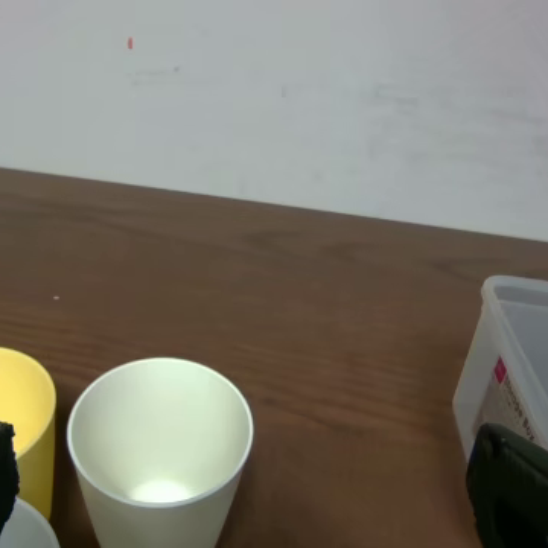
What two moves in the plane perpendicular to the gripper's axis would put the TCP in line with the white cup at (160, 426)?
Move the gripper 3.8 cm left and 10.7 cm down.

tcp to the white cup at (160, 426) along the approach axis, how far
It's 11.9 cm.

